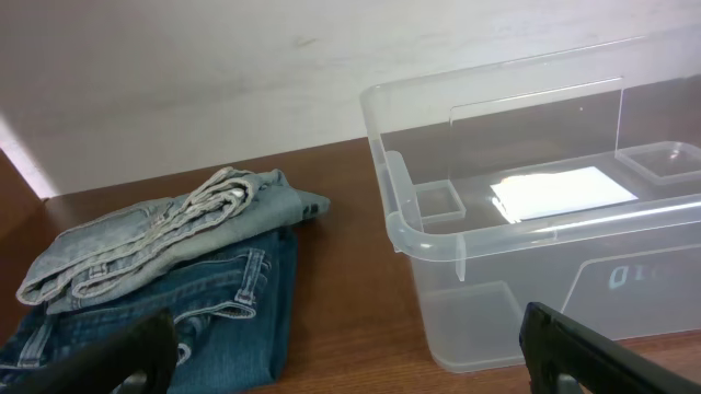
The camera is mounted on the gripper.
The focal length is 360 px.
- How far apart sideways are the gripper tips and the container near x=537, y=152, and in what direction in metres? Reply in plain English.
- Roughly 0.232 m right.
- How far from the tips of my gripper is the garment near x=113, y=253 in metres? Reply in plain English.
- 0.306 m away.
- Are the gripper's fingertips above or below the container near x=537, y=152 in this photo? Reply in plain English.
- In the photo, the gripper's fingertips are below the container near x=537, y=152.
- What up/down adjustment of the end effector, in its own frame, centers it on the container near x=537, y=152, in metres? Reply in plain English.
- Move the gripper 0.071 m down.
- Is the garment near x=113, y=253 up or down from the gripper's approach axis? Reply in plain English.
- The gripper should go down.
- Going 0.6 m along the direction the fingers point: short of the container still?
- No.
